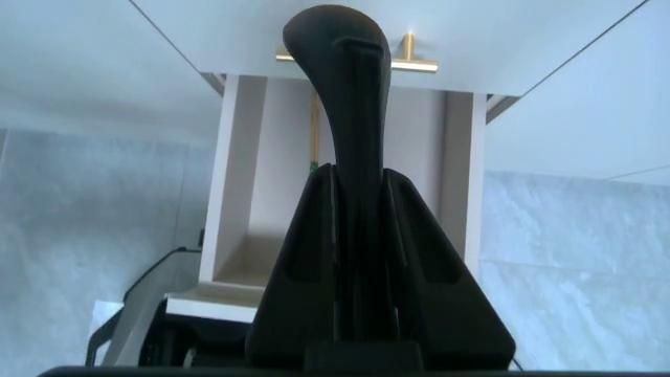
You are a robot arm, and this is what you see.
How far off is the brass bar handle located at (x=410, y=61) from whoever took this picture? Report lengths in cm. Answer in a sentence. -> The estimated depth of the brass bar handle located at (x=410, y=61) from the camera is 34.7 cm.
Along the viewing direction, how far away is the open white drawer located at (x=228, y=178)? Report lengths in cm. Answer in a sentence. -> The depth of the open white drawer located at (x=228, y=178) is 47.3 cm.
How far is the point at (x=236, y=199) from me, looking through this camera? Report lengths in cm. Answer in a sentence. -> The estimated depth of the point at (x=236, y=199) from the camera is 51.2 cm.
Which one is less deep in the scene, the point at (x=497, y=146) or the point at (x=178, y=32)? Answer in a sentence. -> In the depth comparison of the point at (x=497, y=146) and the point at (x=178, y=32), the closer one is the point at (x=178, y=32).
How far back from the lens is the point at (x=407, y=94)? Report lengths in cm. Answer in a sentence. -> The distance between the lens and the point at (x=407, y=94) is 63.3 cm.
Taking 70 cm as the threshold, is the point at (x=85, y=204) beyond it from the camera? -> yes
